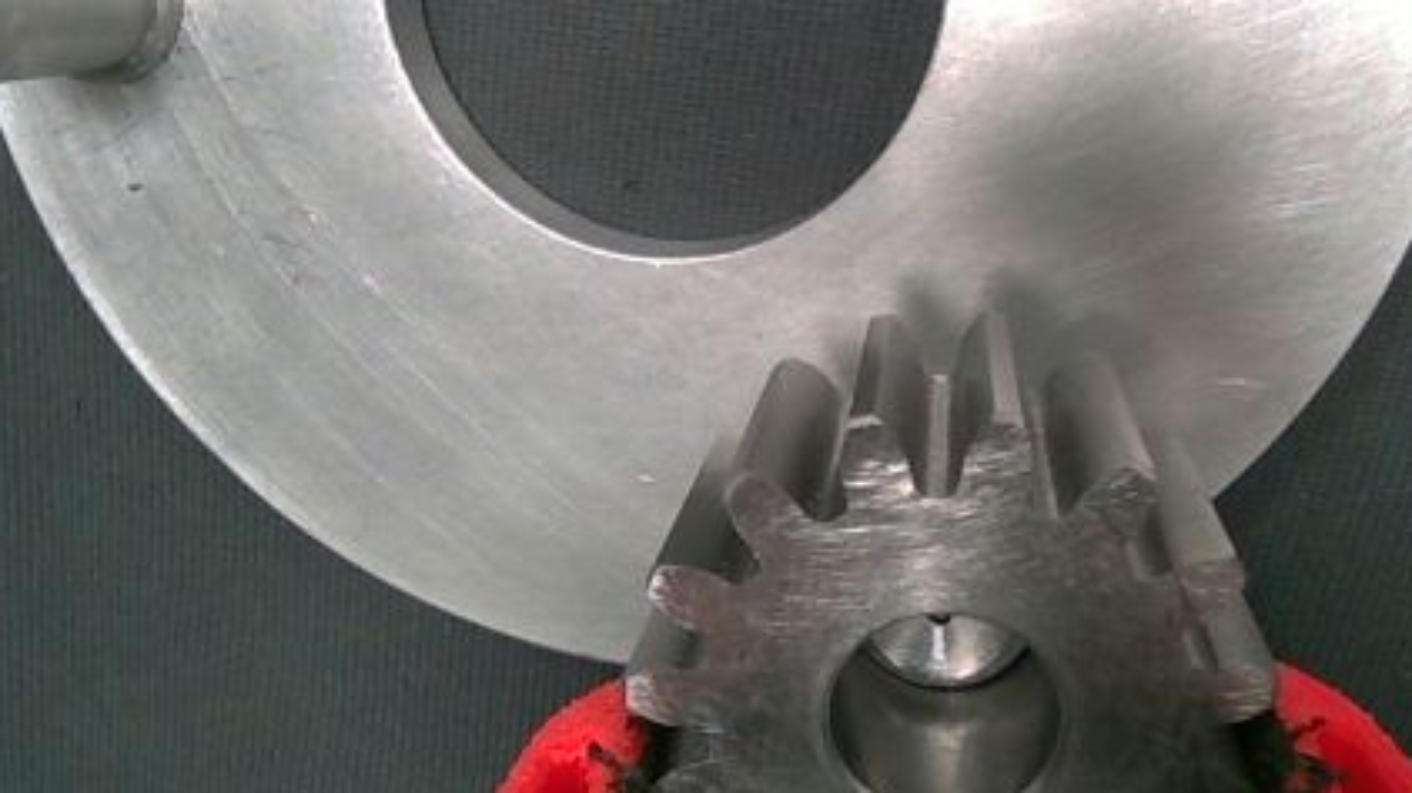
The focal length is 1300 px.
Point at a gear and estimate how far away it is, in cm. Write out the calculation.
Position in the image: (955, 650)
Opposite edges: (660, 788), (1218, 529)
Span in the image = √((1218 - 660)² + (788 - 529)²) = 615 px
Actual span ≈ 4.0 cm
Distance = focal length · actual span / span in the image = 1300 · 4.0 / 615 = 8.5 cm
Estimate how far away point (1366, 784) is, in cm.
7.5
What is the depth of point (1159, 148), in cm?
10.7
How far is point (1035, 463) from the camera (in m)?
0.080
